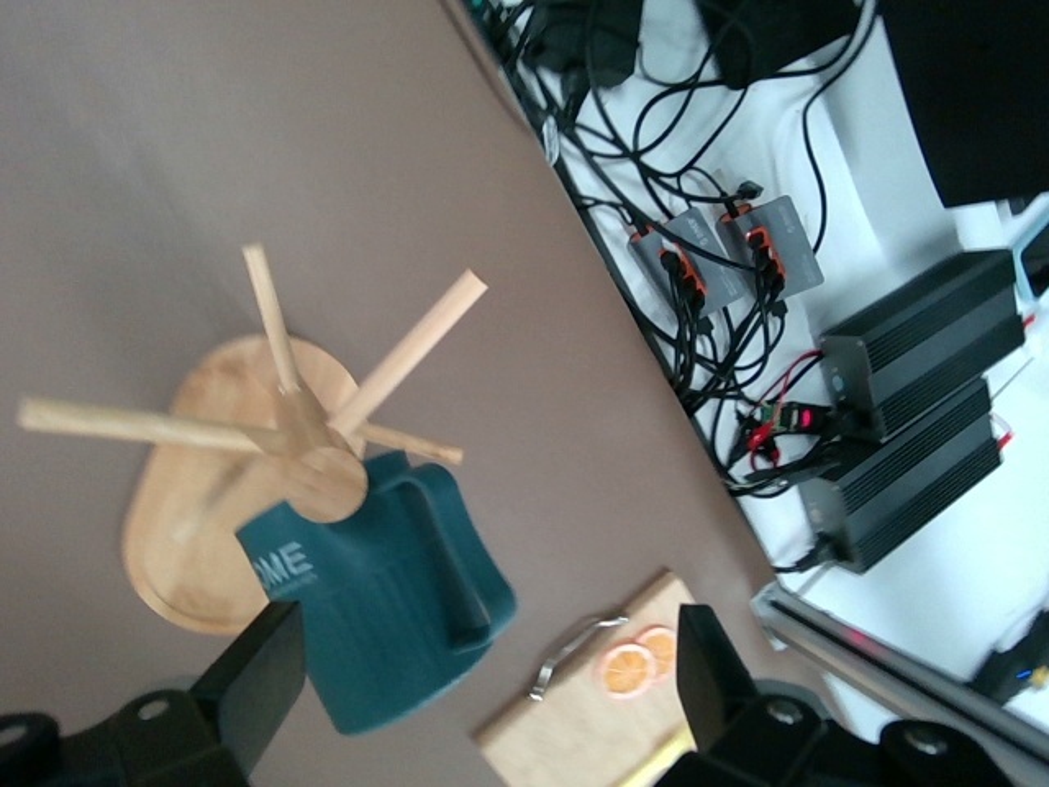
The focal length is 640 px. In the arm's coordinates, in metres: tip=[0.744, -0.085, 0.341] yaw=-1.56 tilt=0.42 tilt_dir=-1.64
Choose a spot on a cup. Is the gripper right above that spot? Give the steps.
Cup: pixel (385, 597)
Where the gripper would land: (428, 563)
Offset right in the picture ≈ -0.016 m
Offset up in the picture ≈ -0.008 m
Picture right, in the arm's axes = (cos(yaw), sin(yaw)) = (cos(-1.56), sin(-1.56)) = (0.011, -1.000)
Picture up, in the arm's axes = (-sin(yaw), cos(yaw)) = (1.000, 0.011)
Move = offset right * picture right + offset up * picture up = -0.016 * (0.011, -1.000) + (-0.008) * (1.000, 0.011) = (-0.008, 0.016) m
Target = tip + move = (0.744, -0.085) + (-0.008, 0.016) = (0.736, -0.069) m
Distance to move = sqrt((-0.008)^2 + 0.016^2) = 0.018 m
Lined up (within 0.02 m)? 0.018 < 0.02, so yes
